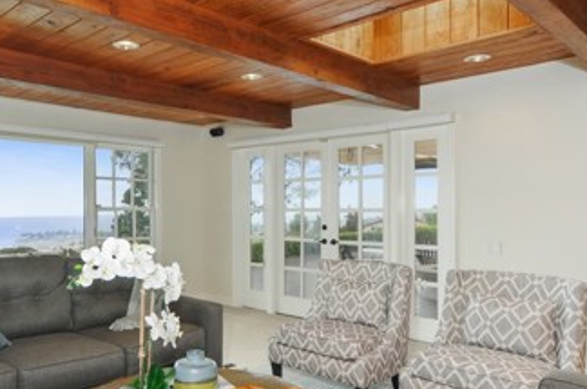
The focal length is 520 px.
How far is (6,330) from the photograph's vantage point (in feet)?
9.29

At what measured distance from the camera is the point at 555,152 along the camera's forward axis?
434cm

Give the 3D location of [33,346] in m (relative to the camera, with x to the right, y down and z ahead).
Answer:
(-1.43, 0.84, 2.70)

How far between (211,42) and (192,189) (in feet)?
13.1

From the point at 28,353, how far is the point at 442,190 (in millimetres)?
3665

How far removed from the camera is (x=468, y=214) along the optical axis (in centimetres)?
474

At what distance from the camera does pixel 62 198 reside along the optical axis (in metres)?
5.37

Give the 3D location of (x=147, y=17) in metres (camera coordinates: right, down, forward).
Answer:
(-0.73, -0.88, 2.53)

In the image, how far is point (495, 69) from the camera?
4545 millimetres

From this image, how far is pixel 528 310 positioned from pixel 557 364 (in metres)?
0.29

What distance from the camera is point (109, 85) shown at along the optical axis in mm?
4117

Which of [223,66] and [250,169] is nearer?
[223,66]

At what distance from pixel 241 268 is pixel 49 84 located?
11.4 feet

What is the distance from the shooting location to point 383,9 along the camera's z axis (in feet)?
9.95

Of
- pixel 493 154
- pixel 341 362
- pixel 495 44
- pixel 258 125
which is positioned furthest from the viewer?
pixel 258 125

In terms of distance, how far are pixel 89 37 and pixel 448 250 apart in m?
3.45

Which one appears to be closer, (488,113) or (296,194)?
(488,113)

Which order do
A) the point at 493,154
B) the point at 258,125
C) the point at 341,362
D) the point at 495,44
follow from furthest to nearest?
1. the point at 258,125
2. the point at 493,154
3. the point at 495,44
4. the point at 341,362

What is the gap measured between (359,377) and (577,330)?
1.12 meters

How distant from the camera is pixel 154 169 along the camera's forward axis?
627 centimetres

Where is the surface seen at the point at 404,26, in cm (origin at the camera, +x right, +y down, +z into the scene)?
(78, -122, 397)

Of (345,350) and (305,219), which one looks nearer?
(345,350)

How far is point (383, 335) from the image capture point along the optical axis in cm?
329
